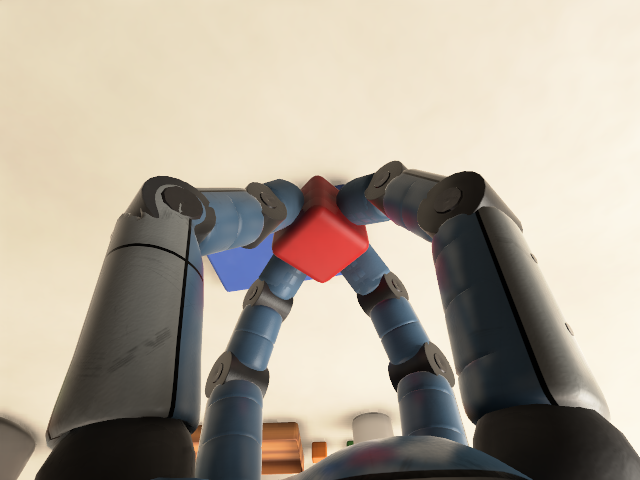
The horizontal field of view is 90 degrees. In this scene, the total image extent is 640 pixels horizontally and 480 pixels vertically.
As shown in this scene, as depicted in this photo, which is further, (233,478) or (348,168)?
(348,168)

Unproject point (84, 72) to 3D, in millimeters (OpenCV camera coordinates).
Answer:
(-169, -121, 229)

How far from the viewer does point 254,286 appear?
0.14m

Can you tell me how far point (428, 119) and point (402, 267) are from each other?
16.0 centimetres

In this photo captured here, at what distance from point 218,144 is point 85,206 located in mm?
147

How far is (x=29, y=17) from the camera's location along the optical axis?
0.685 feet

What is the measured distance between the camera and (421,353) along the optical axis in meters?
0.12

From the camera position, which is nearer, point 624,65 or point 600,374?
point 624,65

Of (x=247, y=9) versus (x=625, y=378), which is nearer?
(x=247, y=9)

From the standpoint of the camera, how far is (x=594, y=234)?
0.33 metres

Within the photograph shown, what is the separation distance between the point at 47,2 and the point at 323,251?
249 mm

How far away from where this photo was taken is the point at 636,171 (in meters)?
0.28

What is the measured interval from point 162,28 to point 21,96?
0.12 meters

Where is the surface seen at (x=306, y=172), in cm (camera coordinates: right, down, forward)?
(-1.2, -5.9, 28.0)

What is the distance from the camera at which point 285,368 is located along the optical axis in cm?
47.4

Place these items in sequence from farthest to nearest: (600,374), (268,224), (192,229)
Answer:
(600,374) > (268,224) > (192,229)

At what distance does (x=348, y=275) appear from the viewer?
138mm

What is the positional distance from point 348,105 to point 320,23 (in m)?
0.06

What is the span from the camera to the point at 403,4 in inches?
8.19

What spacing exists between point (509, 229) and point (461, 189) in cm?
1.5

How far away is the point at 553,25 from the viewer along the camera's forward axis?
21.6 cm

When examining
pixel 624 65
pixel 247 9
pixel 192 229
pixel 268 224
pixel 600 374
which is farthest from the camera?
pixel 600 374

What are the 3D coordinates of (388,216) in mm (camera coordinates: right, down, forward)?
(22, -8, 102)
